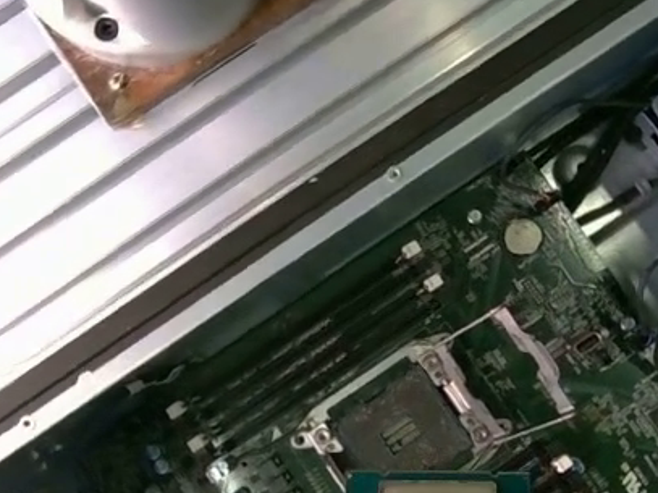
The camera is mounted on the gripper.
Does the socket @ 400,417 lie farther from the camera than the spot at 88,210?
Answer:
no
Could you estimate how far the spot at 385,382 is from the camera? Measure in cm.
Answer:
That's 33.7 cm.
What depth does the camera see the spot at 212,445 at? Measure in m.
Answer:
Looks like 0.339 m.
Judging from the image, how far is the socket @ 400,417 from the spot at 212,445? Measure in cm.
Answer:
That's roughly 10.0 cm.
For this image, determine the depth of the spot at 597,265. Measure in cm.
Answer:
Its depth is about 33.5 cm.
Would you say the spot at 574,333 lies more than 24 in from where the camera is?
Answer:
no
